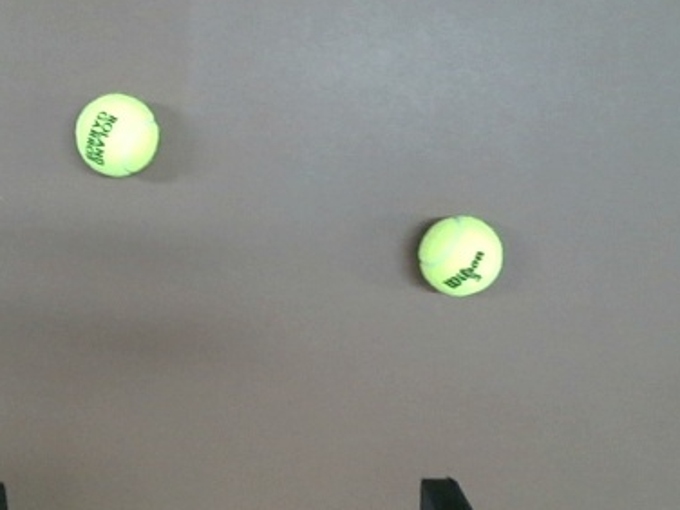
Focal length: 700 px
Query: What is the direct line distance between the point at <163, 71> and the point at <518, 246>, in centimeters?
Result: About 35.6 centimeters.
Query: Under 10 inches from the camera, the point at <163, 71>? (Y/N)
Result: N
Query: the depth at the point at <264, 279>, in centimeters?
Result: About 64.0 centimeters from the camera.
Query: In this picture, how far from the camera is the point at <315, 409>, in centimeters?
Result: Maybe 66.7 centimeters.
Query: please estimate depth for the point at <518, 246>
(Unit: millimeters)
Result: 660 millimeters.
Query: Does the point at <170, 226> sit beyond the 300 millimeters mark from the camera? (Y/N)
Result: Y
